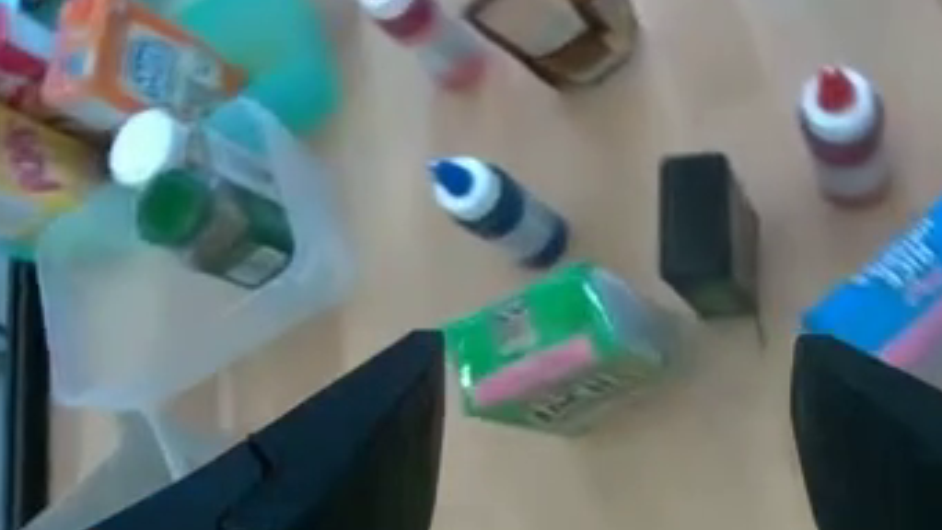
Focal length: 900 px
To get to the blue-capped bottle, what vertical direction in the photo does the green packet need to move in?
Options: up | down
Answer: up
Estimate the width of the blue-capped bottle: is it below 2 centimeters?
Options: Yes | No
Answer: No
